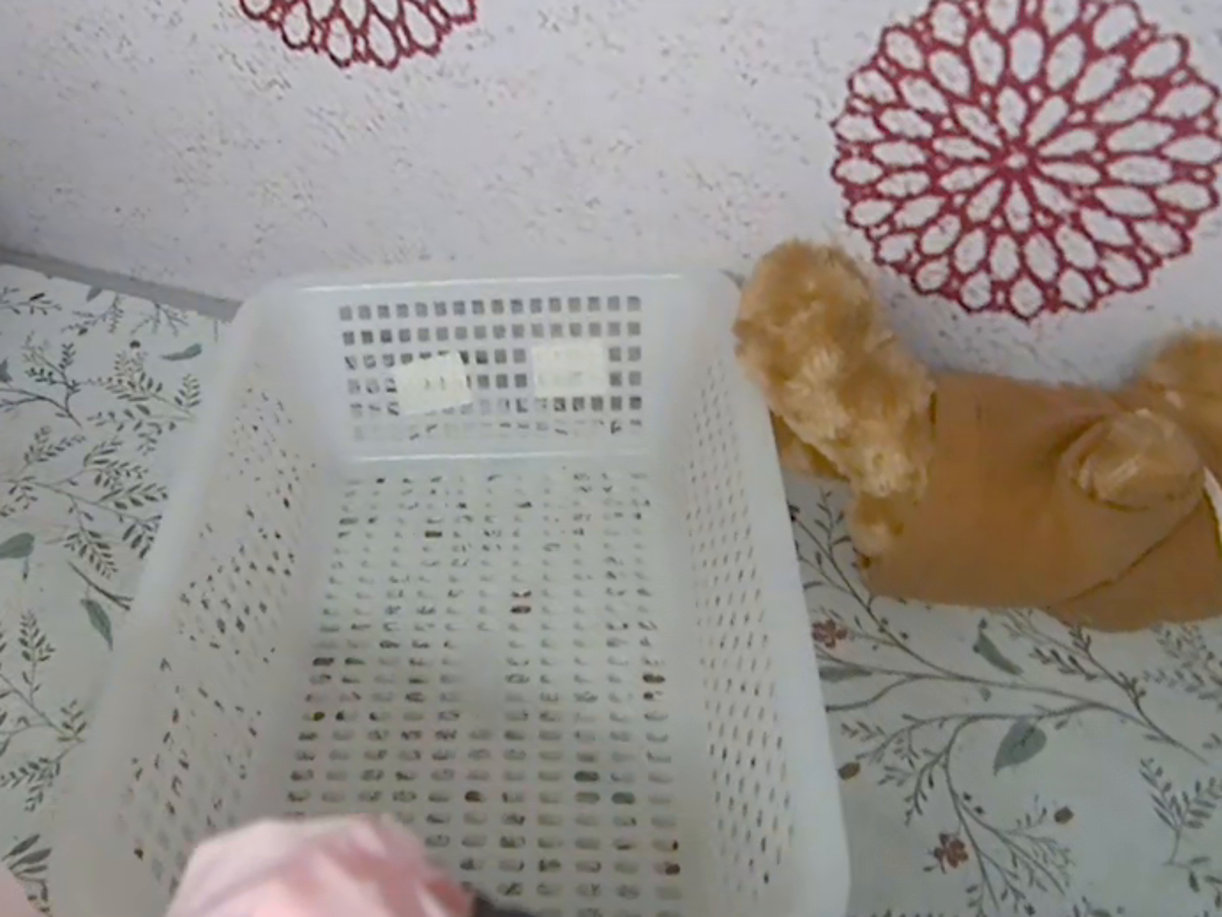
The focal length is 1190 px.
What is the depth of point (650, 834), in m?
0.501
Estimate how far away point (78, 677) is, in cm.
59.4
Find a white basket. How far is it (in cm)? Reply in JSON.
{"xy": [474, 622], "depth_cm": 59.2}
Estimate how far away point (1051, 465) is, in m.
0.501
